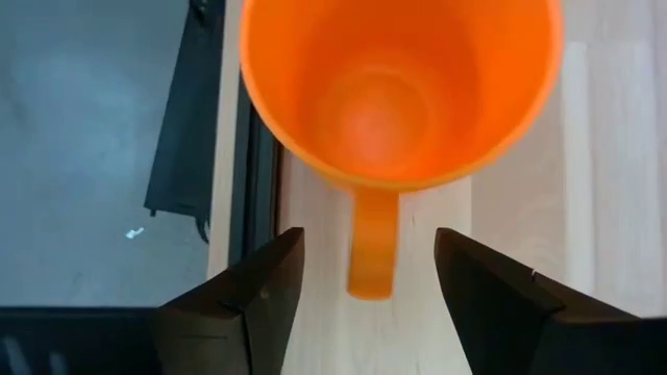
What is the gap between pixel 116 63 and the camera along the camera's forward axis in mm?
930

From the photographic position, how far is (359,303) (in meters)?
0.161

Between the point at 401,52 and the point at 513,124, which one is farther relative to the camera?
the point at 401,52

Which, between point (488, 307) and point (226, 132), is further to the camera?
point (226, 132)

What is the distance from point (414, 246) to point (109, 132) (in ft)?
3.298

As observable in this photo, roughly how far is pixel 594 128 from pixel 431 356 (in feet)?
0.447

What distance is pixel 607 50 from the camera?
6.59 inches

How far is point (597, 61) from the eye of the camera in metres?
0.167

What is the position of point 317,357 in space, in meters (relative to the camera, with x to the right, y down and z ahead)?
(-0.009, 0.079, 0.159)

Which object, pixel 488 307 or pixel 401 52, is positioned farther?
pixel 401 52

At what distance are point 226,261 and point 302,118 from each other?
73 millimetres

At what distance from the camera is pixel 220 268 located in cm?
15.3

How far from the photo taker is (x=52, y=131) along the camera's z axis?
0.921 meters

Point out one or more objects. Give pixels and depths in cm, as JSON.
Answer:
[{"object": "mug", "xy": [401, 89], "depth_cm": 16.8}]

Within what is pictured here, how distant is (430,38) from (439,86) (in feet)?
0.087

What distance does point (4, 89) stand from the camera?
36.90 inches

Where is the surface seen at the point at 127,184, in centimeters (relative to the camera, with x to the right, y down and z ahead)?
(-55.2, -1.6, 88.4)

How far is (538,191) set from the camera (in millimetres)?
162
